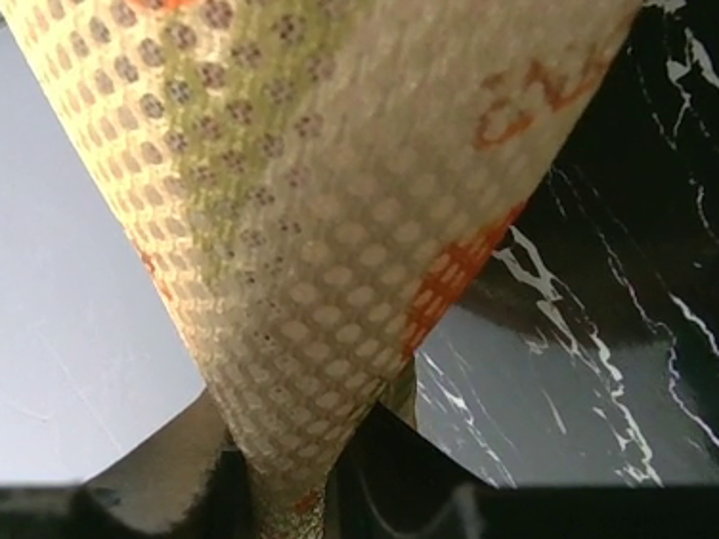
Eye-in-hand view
(1) Taking depth into account, what's the distance between the surface at (486, 106) and the surface at (572, 213)? Report lengths in centimeters. Answer in a sentence.
Solution: As the crow flies, the surface at (486, 106) to the surface at (572, 213) is 9.8 centimetres.
(2) Hey, which is nearer the camera, the surface at (236, 31) or the surface at (572, 213)? Answer in a sentence.
Solution: Between the surface at (236, 31) and the surface at (572, 213), the one closer to the camera is the surface at (236, 31).
(3) Which is closer to the camera if you compare the surface at (287, 494) and the surface at (486, 106)? Answer in a sentence.
Solution: Looking at the surface at (287, 494) and the surface at (486, 106), what sits nearer the lens is the surface at (486, 106).
(4) Is the surface at (635, 381) farther from the camera than the surface at (383, 515), or is it the other way around? Answer in a sentence.
Solution: Given the surface at (635, 381) and the surface at (383, 515), the farther one from the lens is the surface at (635, 381).
(5) Checking: how far is the surface at (635, 381) from the surface at (383, 515)? Report lengths in centimeters. Answer in a sentence.
Solution: distance from the surface at (635, 381) to the surface at (383, 515) is roughly 12.7 centimetres
